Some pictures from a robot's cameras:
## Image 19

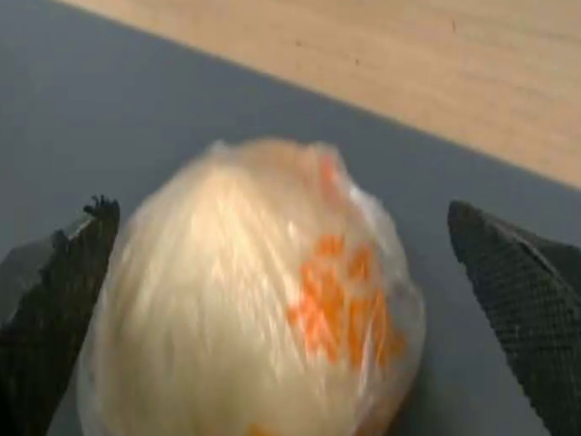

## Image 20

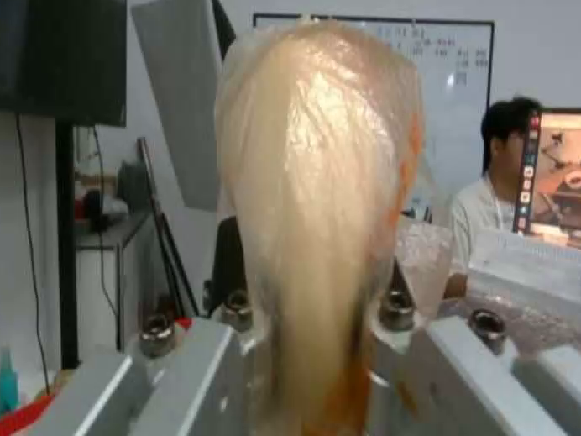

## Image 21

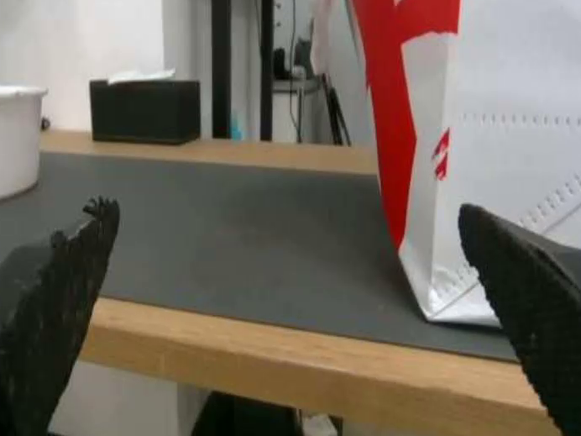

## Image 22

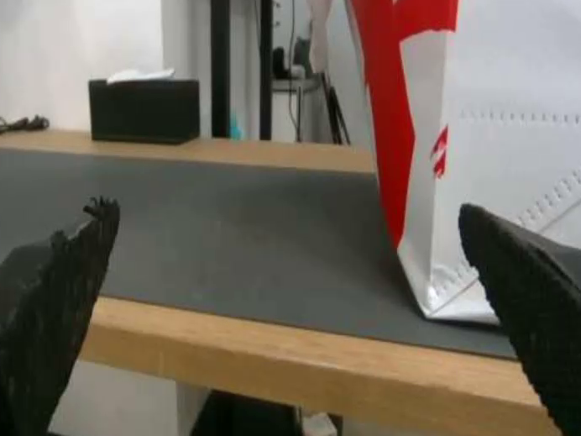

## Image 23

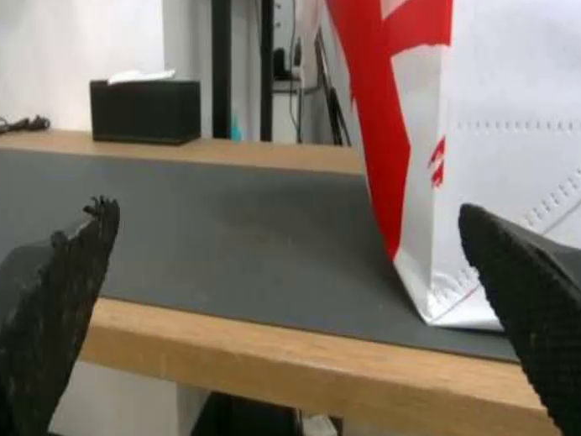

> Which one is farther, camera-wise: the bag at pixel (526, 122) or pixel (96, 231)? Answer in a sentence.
Between the bag at pixel (526, 122) and pixel (96, 231), the one lying at greater depth is the bag at pixel (526, 122).
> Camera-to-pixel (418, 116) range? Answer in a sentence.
From the lens, pixel (418, 116) is about 0.269 meters away.
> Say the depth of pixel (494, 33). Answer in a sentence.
From the lens, pixel (494, 33) is about 0.246 meters away.
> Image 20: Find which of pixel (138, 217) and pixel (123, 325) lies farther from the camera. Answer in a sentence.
Between pixel (138, 217) and pixel (123, 325), the more distant from the lens is pixel (138, 217).
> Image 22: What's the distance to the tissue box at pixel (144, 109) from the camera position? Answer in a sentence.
From where the picture was taken, the tissue box at pixel (144, 109) is about 0.807 meters away.
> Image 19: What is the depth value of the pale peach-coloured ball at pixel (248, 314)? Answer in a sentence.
Along the camera's viewing axis, the pale peach-coloured ball at pixel (248, 314) is 0.090 meters out.
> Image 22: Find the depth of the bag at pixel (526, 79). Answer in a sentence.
The camera sees the bag at pixel (526, 79) at a depth of 0.244 meters.
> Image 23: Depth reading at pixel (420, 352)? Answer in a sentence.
The distance from the camera to pixel (420, 352) is 0.259 meters.
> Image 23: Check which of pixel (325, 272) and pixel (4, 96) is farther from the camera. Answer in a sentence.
Looking at pixel (325, 272) and pixel (4, 96), the one further back is pixel (4, 96).
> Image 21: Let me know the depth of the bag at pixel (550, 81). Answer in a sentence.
The depth of the bag at pixel (550, 81) is 0.240 meters.
